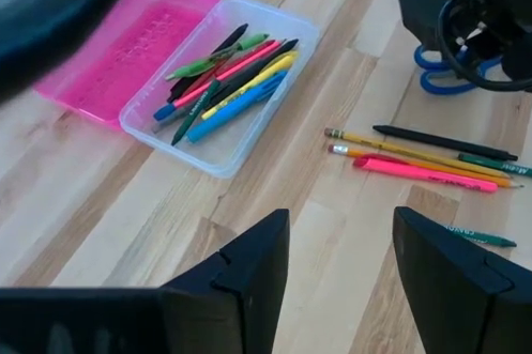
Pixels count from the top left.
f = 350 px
> Turn this photo 90° to the right: does the orange pencil near (338, 150) end up below or above the green marker near (507, 167)? Return JSON.
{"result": "above"}
> From the camera's view, the space between the green marker near (507, 167) and the orange pencil near (338, 150) lies on which side of the orange pencil near (338, 150), right or left? Return JSON.
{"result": "right"}
